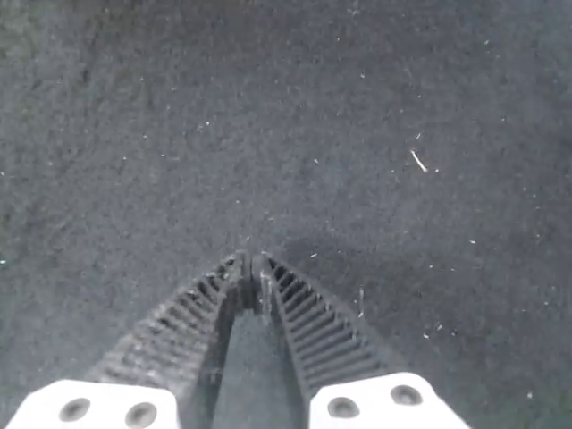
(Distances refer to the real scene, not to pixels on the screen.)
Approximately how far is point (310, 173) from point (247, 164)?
2.3 centimetres

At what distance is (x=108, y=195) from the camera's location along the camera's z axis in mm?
144

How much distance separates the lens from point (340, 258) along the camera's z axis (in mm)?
138

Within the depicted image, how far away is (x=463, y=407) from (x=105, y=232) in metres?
0.133

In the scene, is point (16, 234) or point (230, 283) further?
point (16, 234)

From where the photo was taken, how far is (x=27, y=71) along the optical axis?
0.151m

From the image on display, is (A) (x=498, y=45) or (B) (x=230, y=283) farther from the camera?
(A) (x=498, y=45)

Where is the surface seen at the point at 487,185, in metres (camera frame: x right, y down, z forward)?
(0.070, -0.008, 0.139)

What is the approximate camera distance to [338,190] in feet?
0.463

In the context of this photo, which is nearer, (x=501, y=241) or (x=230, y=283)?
(x=230, y=283)

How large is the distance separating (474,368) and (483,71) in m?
0.102

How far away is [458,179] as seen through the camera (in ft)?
0.458

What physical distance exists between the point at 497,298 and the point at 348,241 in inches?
2.04

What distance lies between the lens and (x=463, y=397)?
132mm

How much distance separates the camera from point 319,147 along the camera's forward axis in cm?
14.3

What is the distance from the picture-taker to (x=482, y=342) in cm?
13.3

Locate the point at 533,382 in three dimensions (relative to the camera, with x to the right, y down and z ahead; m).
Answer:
(0.082, 0.056, 0.131)

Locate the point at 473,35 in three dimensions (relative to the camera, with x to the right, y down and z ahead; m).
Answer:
(0.069, -0.062, 0.146)

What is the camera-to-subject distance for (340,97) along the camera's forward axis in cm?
14.5

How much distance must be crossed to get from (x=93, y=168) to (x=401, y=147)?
0.109 meters

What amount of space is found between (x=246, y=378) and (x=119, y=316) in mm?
48
